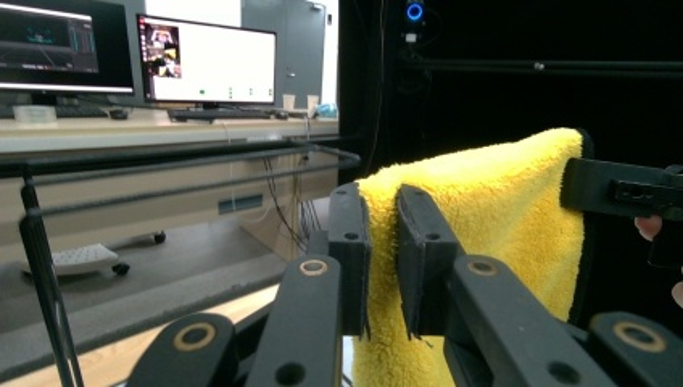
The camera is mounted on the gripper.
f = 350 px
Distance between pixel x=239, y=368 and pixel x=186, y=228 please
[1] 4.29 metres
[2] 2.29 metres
2
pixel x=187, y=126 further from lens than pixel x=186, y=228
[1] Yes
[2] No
2
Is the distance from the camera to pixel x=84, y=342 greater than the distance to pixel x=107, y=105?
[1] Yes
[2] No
2
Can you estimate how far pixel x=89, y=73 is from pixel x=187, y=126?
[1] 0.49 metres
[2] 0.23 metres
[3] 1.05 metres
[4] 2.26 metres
1
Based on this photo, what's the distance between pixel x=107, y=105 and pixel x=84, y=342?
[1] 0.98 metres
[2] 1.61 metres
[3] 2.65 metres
1
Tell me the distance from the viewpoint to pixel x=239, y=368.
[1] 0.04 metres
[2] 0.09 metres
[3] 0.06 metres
3
